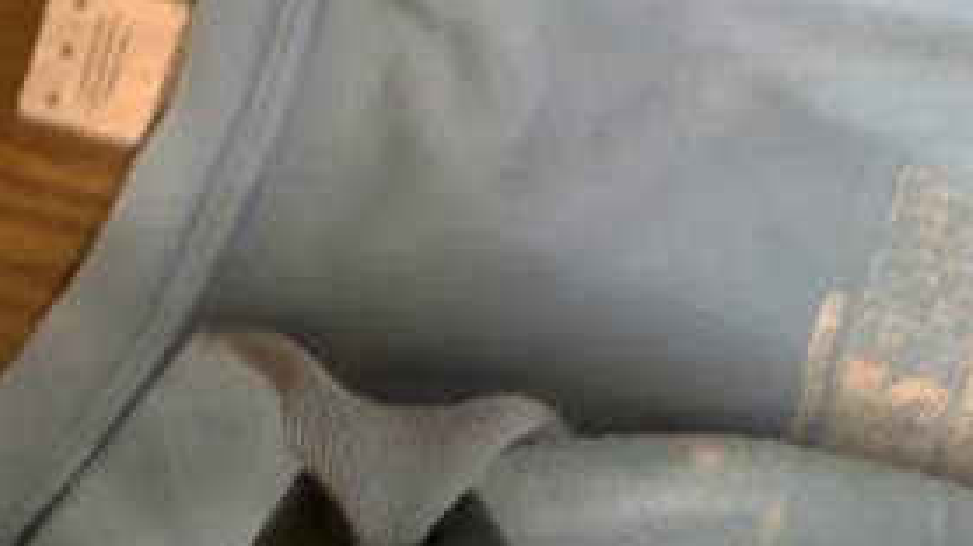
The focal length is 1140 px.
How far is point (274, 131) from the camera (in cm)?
20.0
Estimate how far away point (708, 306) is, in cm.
21.0
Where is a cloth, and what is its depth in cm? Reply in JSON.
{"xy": [852, 89], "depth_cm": 20.9}
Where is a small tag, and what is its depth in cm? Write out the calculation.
Position in the image: (113, 29)
Edges: (39, 40), (171, 77)
Span in pixels = sqrt((171 - 39)^2 + (77 - 40)^2) = 137 px
Actual span: about 2.3 cm
Depth = focal length * actual span / span in pixels = 1140 * 2.3 / 137 = 19.1 cm
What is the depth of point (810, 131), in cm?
20.9
